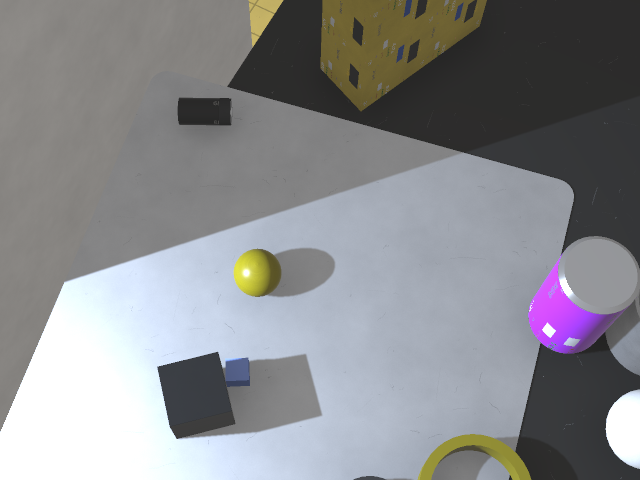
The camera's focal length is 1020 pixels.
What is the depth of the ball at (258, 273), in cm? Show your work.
Physical size ≈ 4.1 cm
Edges: (258, 249), (258, 296)
Size in pixels = 296 - 249 = 47 px
Depth = focal length * physical size / size in pixels = 1020 * 4.1 / 47 = 89.0 cm
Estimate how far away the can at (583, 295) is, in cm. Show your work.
Physical size ≈ 6.4 cm
Edges: (554, 267), (612, 322)
Size in pixels = sqrt((612 - 554)^2 + (322 - 267)^2) = 80 px
Depth = focal length * physical size / size in pixels = 1020 * 6.4 / 80 = 81.6 cm
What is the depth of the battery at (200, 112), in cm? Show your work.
Physical size ≈ 5.1 cm
Edges: (178, 112), (232, 112)
Size in pixels = 232 - 178 = 54 px
Depth = focal length * physical size / size in pixels = 1020 * 5.1 / 54 = 96.3 cm
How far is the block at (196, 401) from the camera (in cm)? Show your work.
Physical size ≈ 6.5 cm
Edges: (186, 359), (204, 431)
Size in pixels = sqrt((204 - 186)^2 + (431 - 359)^2) = 74 px
Depth = focal length * physical size / size in pixels = 1020 * 6.5 / 74 = 89.6 cm
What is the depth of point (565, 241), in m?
0.950
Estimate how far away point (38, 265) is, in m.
1.343
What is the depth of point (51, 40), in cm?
110.3
